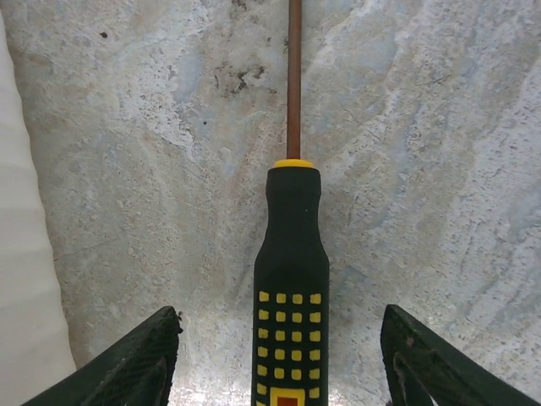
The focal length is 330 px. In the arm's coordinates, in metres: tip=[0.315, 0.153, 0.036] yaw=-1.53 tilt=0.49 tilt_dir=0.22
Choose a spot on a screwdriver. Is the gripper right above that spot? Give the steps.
Screwdriver: at (290, 351)
Spot straight below the gripper: (281, 321)
Gap right in the picture ≈ 0.003 m
Gap up in the picture ≈ -0.008 m
Picture right, in the arm's axes = (cos(yaw), sin(yaw)) = (cos(-1.53), sin(-1.53)) = (0.041, -0.999)
Picture up, in the arm's axes = (-sin(yaw), cos(yaw)) = (0.999, 0.041)
Move = gap right × picture right + gap up × picture up = 0.003 × (0.041, -0.999) + (-0.008) × (0.999, 0.041) = (-0.008, -0.003) m
Target = tip + move = (0.315, 0.153) + (-0.008, -0.003) = (0.307, 0.150) m
Length of the move = √((-0.008)² + (-0.003)²) = 0.009 m
Lined up (within 0.02 m)? 0.009 < 0.02, so yes
